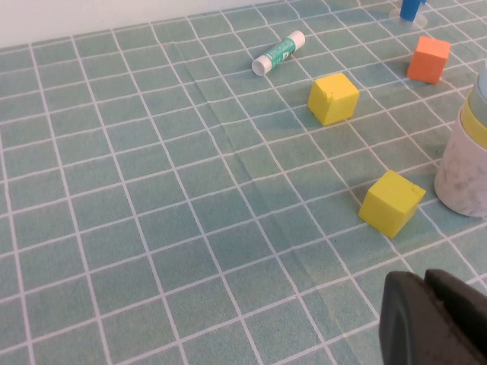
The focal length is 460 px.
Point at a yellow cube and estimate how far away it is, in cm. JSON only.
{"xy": [391, 201], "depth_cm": 37.5}
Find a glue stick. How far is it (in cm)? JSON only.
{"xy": [269, 60], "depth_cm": 52.4}
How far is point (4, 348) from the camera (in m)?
0.319
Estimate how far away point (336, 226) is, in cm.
40.0
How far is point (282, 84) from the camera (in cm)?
52.4
